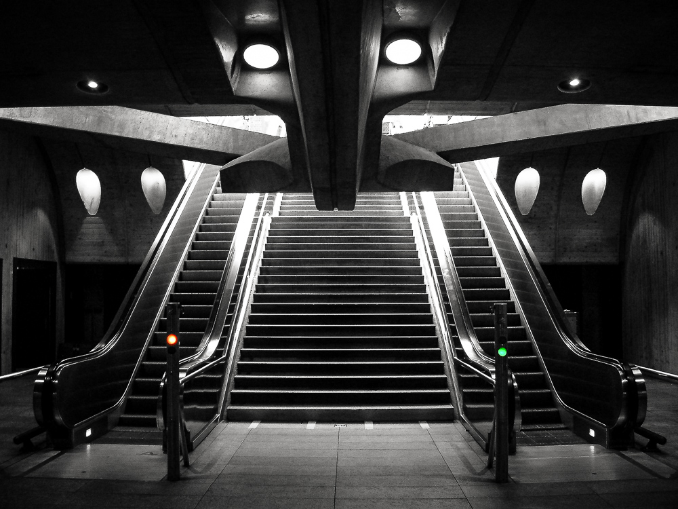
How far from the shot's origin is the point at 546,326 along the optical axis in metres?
7.52

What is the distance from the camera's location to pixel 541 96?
4.91 meters

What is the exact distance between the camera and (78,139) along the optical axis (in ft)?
21.8

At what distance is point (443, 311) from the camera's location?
25.5 ft

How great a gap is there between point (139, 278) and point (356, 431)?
4.23 meters

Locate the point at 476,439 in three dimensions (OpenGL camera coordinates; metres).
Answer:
(1.50, -2.00, -5.67)

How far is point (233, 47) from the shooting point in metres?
4.28

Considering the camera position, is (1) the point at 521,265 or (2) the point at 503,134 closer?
(2) the point at 503,134

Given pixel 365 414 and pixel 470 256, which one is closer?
pixel 365 414

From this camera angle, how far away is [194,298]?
28.6 feet

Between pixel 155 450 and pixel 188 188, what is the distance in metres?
7.29

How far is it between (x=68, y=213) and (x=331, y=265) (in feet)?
25.1

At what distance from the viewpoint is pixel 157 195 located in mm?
7445

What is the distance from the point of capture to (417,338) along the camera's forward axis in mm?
7797

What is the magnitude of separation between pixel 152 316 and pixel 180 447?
357cm

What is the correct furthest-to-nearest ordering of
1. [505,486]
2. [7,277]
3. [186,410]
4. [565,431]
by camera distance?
[7,277] → [565,431] → [186,410] → [505,486]

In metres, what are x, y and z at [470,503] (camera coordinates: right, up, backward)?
(1.02, -1.91, -4.02)

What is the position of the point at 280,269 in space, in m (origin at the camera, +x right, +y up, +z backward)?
(-1.06, -0.26, -9.48)

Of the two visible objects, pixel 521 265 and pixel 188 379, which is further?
pixel 521 265

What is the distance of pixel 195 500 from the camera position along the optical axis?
160 inches

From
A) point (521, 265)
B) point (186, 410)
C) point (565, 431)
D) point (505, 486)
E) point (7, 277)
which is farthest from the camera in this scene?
point (7, 277)

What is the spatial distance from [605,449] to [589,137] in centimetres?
363

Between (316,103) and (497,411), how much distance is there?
3.13 metres
